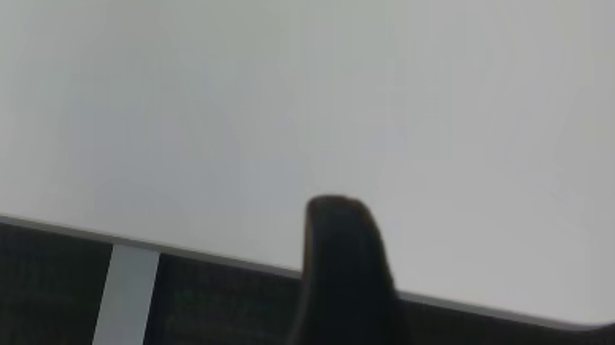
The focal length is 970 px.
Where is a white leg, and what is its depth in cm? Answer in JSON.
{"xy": [123, 313], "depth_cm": 138.5}
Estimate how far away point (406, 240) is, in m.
0.47
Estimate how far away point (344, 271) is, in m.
0.11
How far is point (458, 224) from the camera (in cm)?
47.5
